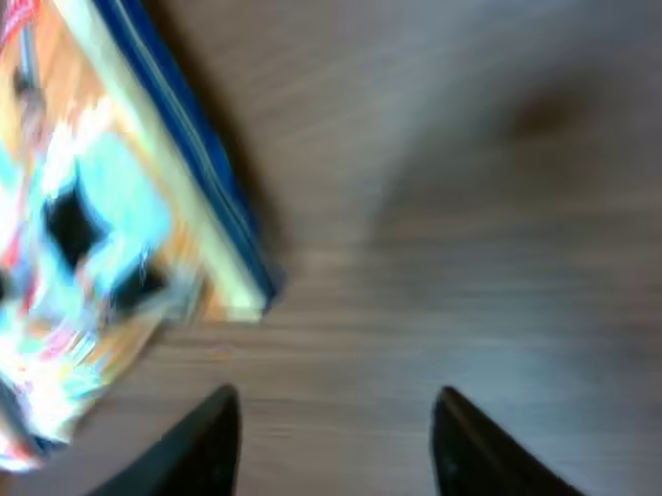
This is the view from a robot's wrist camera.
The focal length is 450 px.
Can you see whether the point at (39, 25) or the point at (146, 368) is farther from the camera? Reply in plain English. The point at (146, 368), it's more distant.
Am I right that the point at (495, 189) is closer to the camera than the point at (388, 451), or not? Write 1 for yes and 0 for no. 1
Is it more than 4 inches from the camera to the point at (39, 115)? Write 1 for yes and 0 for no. 1
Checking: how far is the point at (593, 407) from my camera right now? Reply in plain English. About 6.1 inches.
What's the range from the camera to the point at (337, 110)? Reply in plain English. About 5.9 inches.
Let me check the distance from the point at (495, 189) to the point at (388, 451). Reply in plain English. Just about 4.8 inches.
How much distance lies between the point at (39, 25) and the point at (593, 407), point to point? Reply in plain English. Somewhere around 9.3 inches.
